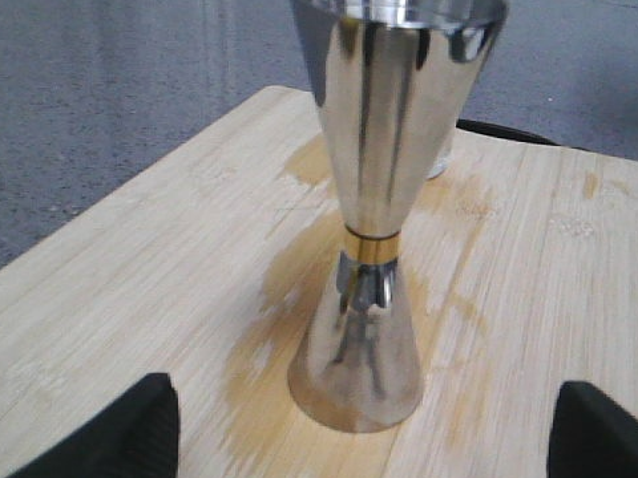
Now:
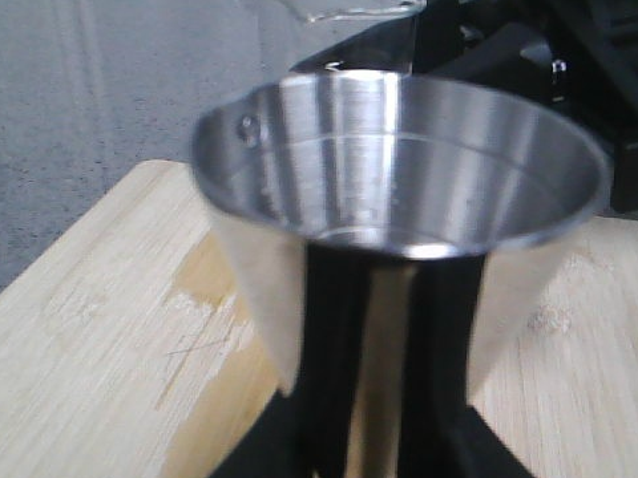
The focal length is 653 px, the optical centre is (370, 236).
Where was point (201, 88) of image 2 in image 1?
hidden
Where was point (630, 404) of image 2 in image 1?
[624, 287]
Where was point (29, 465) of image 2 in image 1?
[180, 256]
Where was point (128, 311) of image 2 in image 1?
[249, 180]
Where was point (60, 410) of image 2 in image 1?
[200, 230]
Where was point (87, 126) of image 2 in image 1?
[225, 60]
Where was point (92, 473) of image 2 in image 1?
[220, 266]
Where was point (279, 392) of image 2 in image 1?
on the gripper
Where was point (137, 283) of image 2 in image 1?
[257, 164]
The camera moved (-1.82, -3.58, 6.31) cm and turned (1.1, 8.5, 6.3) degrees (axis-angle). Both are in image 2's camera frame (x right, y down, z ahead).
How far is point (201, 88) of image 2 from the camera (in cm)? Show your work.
Same point in image 1: hidden, so can't triangulate
Depth ~ 44.9 cm
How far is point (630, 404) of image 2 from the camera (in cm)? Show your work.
Same point in image 1: (624, 287)
Lens distortion: small
Without the rotation = (624, 287) rotated by (-1.1, -8.5, -6.3) degrees = (523, 275)
Disparity in y = 275 - 404 = -129 px
Pixels from centre = 275 - 236 = 39 px
Depth = (focal length * move down - pixels from centre * move ahead) / disparity = (653 * (-3.58) - 39 * 6.31) / (-129) = (-2337.74 - 246.09) / (-129) = -2583.83 / (-129) = 20.0 cm
